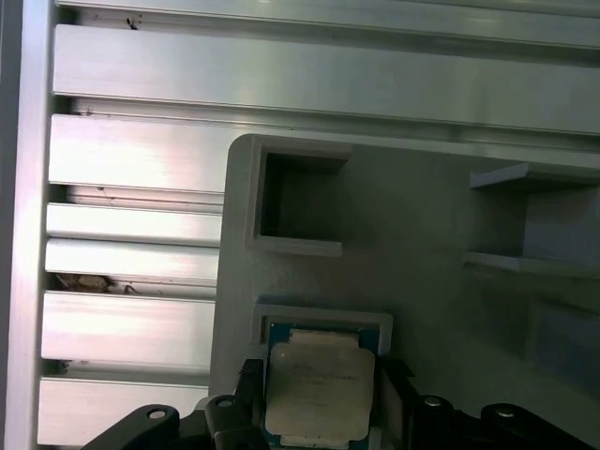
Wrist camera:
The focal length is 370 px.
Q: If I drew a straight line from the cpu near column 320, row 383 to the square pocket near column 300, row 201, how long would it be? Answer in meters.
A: Looks like 0.076 metres.
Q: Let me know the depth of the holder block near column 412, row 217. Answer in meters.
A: Roughly 0.163 metres from the viewpoint.
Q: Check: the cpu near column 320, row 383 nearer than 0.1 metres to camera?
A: No
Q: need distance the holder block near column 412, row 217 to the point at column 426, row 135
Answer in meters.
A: That's roughly 0.039 metres.
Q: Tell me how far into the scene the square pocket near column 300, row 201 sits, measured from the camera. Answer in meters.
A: That's 0.162 metres.
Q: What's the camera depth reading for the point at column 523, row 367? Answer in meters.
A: About 0.168 metres from the camera.
